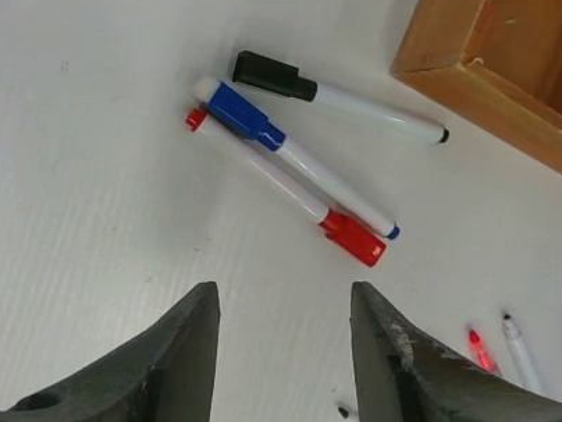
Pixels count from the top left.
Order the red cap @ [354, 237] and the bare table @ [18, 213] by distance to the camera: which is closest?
The bare table.
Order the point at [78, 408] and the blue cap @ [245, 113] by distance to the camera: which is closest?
The point at [78, 408].
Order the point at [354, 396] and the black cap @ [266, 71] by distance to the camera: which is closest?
The black cap @ [266, 71].
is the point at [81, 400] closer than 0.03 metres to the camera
No.
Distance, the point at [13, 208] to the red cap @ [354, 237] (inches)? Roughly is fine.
5 inches.
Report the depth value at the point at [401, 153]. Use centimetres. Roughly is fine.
25 centimetres.
